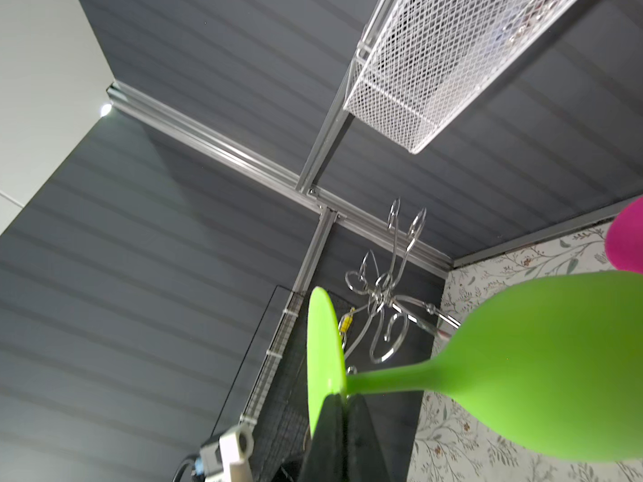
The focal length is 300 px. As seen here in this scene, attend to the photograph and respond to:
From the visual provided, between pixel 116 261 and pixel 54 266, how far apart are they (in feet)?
0.329

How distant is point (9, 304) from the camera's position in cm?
60.1

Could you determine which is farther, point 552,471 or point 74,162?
point 74,162

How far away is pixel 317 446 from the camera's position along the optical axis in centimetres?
7.1

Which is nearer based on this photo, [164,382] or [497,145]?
[497,145]

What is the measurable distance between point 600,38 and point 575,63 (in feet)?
0.100

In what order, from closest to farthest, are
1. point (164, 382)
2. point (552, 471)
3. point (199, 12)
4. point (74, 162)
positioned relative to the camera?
point (552, 471) → point (199, 12) → point (164, 382) → point (74, 162)

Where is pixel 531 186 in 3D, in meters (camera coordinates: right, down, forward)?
(0.380, -0.093, 0.515)

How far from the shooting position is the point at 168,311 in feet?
2.180

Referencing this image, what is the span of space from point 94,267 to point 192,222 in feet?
0.651

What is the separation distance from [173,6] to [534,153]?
0.614 metres

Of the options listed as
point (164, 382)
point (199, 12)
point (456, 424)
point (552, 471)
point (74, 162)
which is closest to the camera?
point (552, 471)

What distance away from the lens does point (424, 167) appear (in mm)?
580

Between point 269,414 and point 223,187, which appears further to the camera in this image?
point 223,187

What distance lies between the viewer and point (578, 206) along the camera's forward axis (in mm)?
512

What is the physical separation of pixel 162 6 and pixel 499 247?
788 mm

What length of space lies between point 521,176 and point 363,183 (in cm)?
32.4

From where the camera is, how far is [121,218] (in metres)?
0.687

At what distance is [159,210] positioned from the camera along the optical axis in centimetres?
71.2

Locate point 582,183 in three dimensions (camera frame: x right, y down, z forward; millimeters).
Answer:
(436, -90, 468)

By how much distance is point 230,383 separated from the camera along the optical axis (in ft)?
2.164

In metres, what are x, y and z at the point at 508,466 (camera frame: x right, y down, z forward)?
(0.296, 0.333, 0.455)

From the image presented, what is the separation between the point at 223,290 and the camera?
2.309 feet
